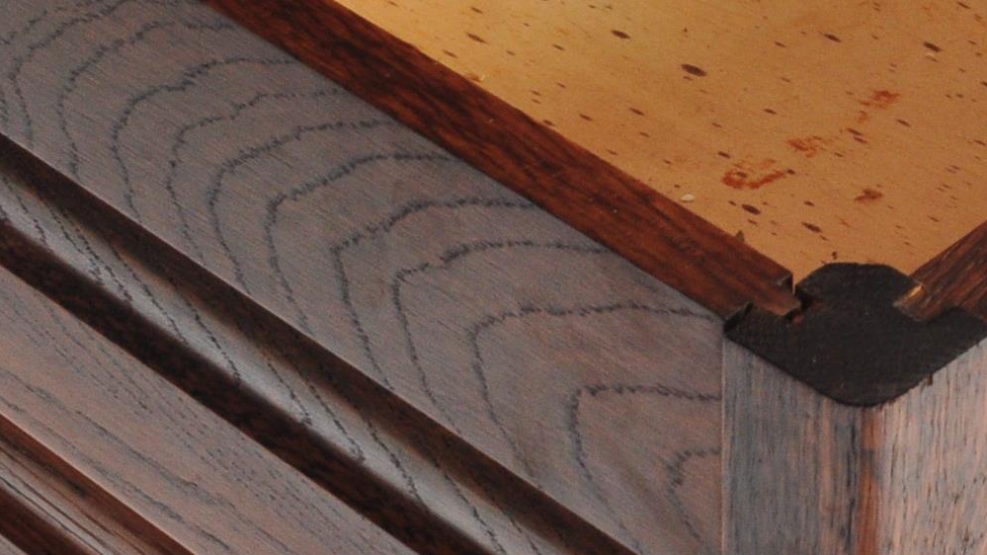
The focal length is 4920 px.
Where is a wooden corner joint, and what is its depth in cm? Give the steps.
Position in the image: (858, 337)
Edge pixels: (727, 331), (985, 339)
Size in the image = sqrt((985 - 727)^2 + (339 - 331)^2) = 258 px
True size ≈ 4.8 cm
Depth = focal length * true size / size in the image = 4920 * 4.8 / 258 = 91.5 cm
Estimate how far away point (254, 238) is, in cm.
101.2
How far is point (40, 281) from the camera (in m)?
1.08
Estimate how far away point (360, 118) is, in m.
0.97
